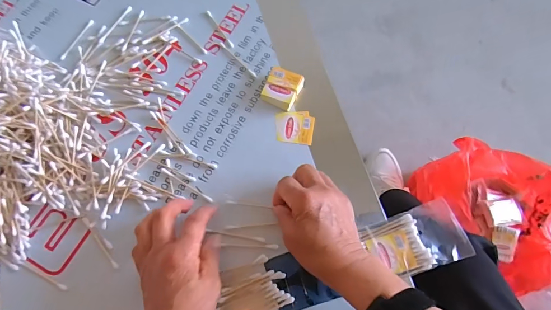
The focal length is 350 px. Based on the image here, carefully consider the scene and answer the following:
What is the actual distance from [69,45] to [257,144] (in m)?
0.304

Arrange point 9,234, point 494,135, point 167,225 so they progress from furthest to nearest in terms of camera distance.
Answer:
point 494,135, point 9,234, point 167,225

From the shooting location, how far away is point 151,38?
1.583ft

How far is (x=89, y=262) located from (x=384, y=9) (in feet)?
3.443

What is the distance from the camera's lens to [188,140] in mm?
433

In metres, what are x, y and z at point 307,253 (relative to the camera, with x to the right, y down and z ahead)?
(0.030, 0.093, 0.327)

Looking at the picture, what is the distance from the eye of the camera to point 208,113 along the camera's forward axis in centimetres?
44.6

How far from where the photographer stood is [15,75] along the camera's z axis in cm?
39.9

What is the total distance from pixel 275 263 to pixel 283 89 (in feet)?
0.684

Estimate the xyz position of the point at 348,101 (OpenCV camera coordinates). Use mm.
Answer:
(210, -156, 1003)

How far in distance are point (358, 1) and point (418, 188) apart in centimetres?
62.8

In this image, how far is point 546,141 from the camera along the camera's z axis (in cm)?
95.3

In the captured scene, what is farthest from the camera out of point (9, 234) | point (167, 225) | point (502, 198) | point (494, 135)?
point (494, 135)

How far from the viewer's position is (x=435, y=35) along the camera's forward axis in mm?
1038

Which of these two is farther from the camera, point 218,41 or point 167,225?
point 218,41

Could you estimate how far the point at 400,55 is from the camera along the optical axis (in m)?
1.032

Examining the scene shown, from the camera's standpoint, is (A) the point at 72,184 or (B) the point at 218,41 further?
(B) the point at 218,41

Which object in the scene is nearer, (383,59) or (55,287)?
(55,287)

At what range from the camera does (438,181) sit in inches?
28.10

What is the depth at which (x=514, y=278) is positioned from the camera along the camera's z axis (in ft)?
2.306

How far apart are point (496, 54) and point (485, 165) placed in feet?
1.544

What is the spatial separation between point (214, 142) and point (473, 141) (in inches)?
22.92

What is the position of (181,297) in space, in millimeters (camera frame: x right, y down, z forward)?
(-81, 123, 298)
